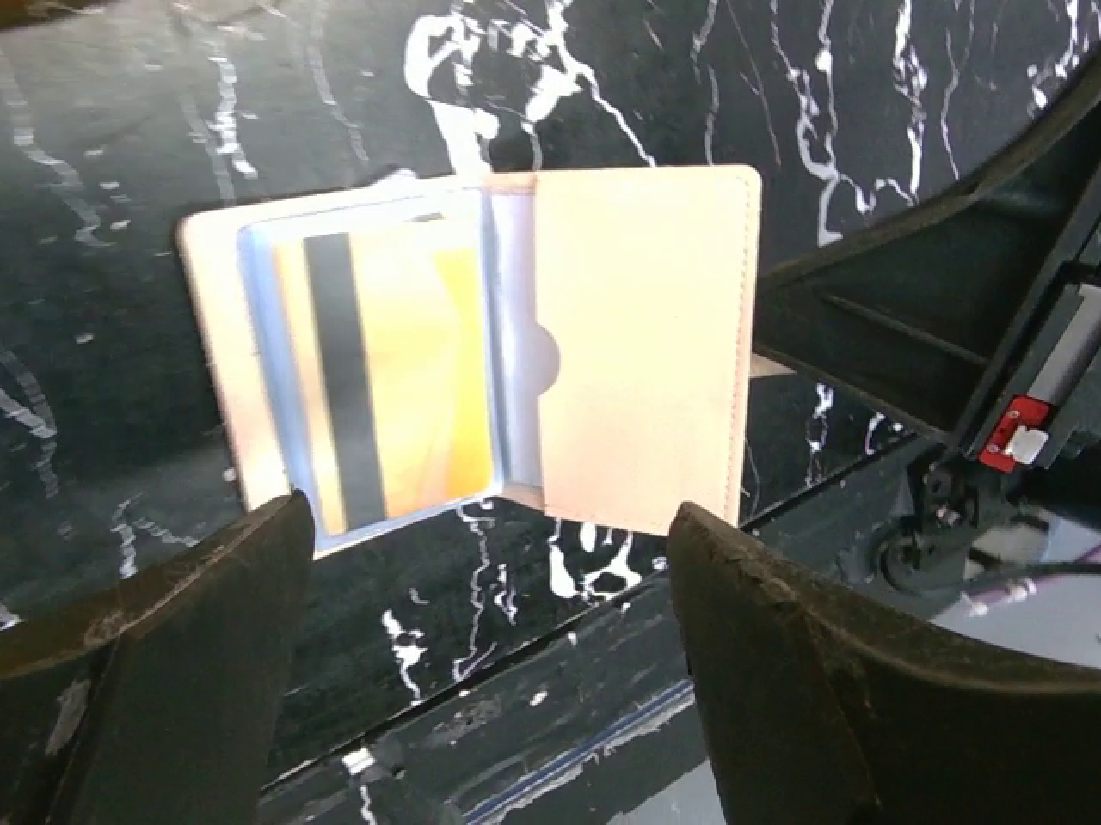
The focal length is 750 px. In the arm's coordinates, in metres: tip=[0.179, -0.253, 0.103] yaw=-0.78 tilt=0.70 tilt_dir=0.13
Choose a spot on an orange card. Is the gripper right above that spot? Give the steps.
Orange card: pixel (399, 387)
Going straight down, the gripper lands at: (359, 398)
Offset right in the picture ≈ 0.012 m
Offset up in the picture ≈ 0.002 m
Picture right, in the arm's axes = (cos(yaw), sin(yaw)) = (cos(-0.78), sin(-0.78)) = (0.711, -0.703)
Picture up, in the arm's axes = (-sin(yaw), cos(yaw)) = (0.703, 0.711)
Move = offset right × picture right + offset up × picture up = 0.012 × (0.711, -0.703) + 0.002 × (0.703, 0.711) = (0.010, -0.007) m
Target = tip + move = (0.179, -0.253) + (0.010, -0.007) = (0.189, -0.260) m
Length of the move = √(0.010² + (-0.007)²) = 0.012 m
Lined up (within 0.02 m)? 0.012 < 0.02, so yes
